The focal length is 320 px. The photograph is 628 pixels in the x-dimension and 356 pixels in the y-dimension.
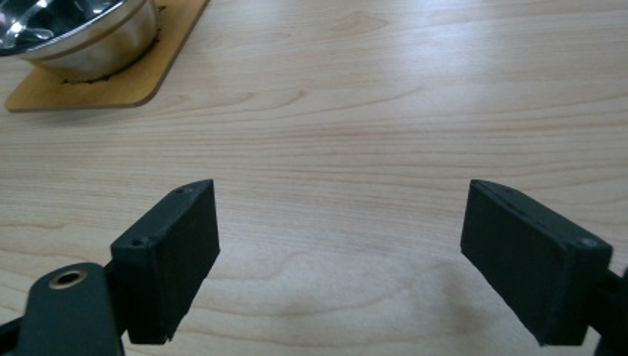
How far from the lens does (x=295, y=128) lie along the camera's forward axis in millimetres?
177

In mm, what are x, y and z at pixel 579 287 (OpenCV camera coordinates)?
(52, 21, 62)

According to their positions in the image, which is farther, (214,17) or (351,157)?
(214,17)

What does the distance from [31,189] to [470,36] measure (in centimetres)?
28.0

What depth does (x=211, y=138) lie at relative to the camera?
18.6 centimetres

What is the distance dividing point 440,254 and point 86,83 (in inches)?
10.62

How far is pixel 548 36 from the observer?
0.17m

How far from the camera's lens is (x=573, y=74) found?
0.16 metres

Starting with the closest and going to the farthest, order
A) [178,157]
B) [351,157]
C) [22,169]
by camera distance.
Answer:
[351,157] < [178,157] < [22,169]

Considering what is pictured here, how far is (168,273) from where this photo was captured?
2.67 inches

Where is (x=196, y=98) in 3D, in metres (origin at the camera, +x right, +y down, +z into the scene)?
(-0.076, -0.052, 0.210)

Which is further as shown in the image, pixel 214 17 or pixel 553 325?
pixel 214 17

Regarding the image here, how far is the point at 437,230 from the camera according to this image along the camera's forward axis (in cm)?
13.1

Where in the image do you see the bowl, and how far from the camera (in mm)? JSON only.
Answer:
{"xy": [79, 30], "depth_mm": 187}

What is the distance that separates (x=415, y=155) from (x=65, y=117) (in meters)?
0.24

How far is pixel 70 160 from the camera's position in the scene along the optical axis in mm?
203

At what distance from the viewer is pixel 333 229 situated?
0.461 ft

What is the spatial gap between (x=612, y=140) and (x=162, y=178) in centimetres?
21.5
